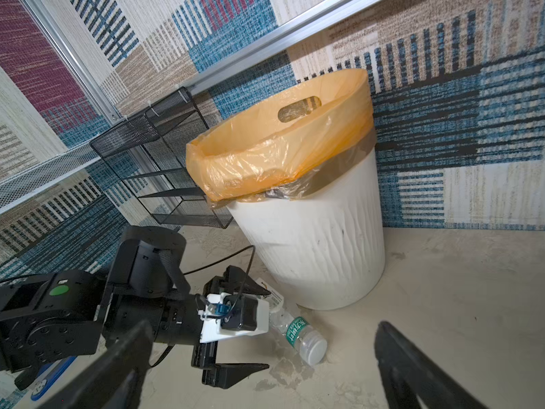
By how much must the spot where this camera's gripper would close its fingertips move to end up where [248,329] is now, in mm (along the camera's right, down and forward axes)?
(-21, 70, 141)

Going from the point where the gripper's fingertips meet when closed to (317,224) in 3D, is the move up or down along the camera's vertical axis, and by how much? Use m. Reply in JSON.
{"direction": "up", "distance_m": 0.027}

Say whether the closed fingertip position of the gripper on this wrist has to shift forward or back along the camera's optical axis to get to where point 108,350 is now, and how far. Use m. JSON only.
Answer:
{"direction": "back", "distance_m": 0.022}

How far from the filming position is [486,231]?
0.397m

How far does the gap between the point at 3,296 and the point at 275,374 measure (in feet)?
1.127

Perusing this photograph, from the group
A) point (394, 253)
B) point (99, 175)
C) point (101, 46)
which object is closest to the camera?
point (394, 253)

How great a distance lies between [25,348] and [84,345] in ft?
0.149

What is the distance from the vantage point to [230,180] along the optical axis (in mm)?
235

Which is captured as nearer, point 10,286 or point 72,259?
point 10,286

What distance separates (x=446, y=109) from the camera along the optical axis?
0.350m

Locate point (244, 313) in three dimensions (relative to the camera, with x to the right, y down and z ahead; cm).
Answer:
(-2.9, 10.5, 23.8)

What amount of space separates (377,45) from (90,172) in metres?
0.809

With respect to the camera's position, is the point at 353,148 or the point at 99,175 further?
the point at 99,175

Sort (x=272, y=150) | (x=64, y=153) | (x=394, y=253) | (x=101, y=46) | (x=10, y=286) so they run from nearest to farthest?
(x=272, y=150) → (x=10, y=286) → (x=394, y=253) → (x=101, y=46) → (x=64, y=153)

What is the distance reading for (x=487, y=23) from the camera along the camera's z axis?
28.2 centimetres

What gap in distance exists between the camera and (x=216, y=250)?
0.660 meters

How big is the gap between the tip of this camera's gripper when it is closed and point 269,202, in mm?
166

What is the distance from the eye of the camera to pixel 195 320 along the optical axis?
28.2 centimetres

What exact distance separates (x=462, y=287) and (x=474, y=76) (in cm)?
27.4

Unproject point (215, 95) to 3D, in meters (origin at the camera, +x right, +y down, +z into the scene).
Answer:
(-0.131, -0.233, 0.522)

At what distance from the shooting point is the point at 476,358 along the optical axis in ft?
0.930

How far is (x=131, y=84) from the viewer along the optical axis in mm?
615

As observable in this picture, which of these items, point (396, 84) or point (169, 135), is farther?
point (169, 135)

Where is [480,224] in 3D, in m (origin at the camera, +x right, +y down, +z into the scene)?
(0.365, 0.033, 0.419)

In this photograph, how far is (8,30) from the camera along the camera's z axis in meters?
0.554

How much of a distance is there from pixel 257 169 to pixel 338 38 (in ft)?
0.888

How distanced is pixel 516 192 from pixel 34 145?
41.27 inches
